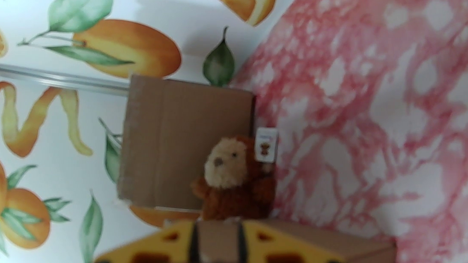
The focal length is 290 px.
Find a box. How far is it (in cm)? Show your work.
Position in the image: (175, 121)
Opposite edges: (176, 210), (194, 83)
Size in pixels = √((194 − 176)² + (210 − 83)²) = 128 px
Physical size ≈ 22.9 cm
Depth = focal length × physical size / size in pixels = 290 × 22.9 / 128 = 51.9 cm
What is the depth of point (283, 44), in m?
0.462
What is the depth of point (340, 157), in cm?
28.9
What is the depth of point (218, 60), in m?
0.682
